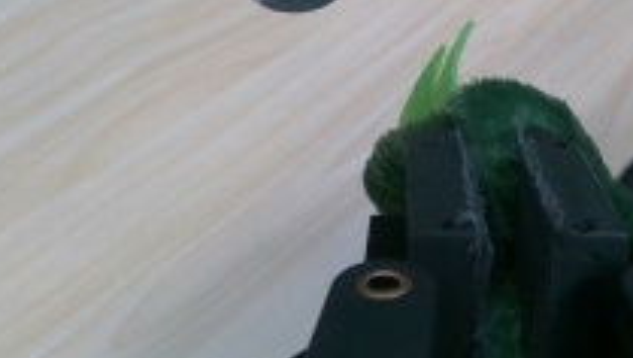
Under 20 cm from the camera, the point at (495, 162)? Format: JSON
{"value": true}
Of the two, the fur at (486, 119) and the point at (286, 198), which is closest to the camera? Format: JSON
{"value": "fur at (486, 119)"}
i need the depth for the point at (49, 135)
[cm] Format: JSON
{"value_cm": 28.1}
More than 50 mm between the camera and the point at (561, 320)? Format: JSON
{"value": true}
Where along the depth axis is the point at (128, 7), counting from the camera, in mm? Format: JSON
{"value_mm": 319}
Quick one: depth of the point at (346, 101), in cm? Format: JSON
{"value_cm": 28.1}
